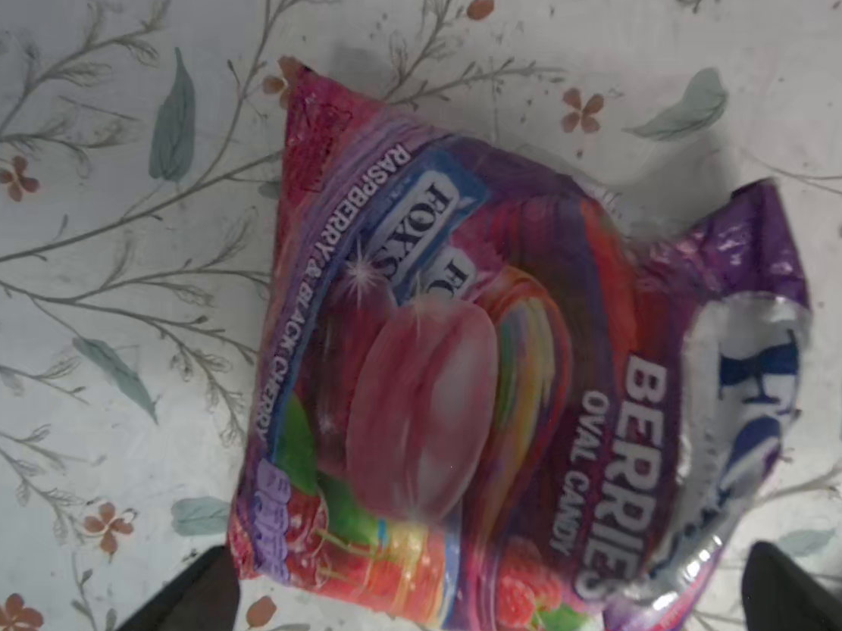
<question>How far from the tips of my gripper is the purple snack packet at column 469, row 363?</question>
<answer>3.6 centimetres</answer>
